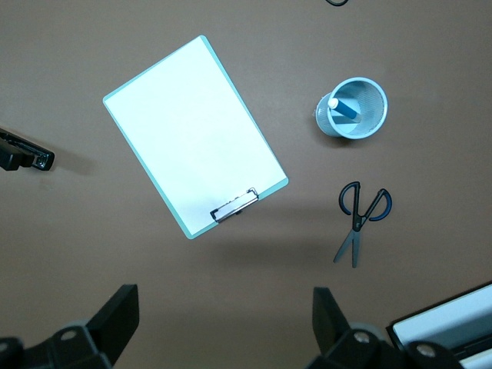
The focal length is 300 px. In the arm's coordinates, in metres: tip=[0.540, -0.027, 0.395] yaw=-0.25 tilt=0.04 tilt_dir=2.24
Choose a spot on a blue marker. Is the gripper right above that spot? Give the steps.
Blue marker: pixel (344, 110)
Spot straight below the gripper: (247, 199)
Offset right in the image ≈ 0.153 m
Offset up in the image ≈ 0.148 m
Image right, in the arm's axes = (cos(yaw), sin(yaw)) = (cos(-0.25), sin(-0.25)) = (0.969, -0.247)
Image up, in the arm's axes = (-sin(yaw), cos(yaw)) = (0.247, 0.969)
Move = offset right × image right + offset up × image up = 0.153 × (0.969, -0.247) + 0.148 × (0.247, 0.969) = (0.185, 0.106) m
Target = tip + move = (0.540, -0.027) + (0.185, 0.106) = (0.725, 0.079) m
Length of the move = √(0.185² + 0.106²) = 0.213 m
Lined up (within 0.02 m)? 0.213 ≥ 0.02, so no
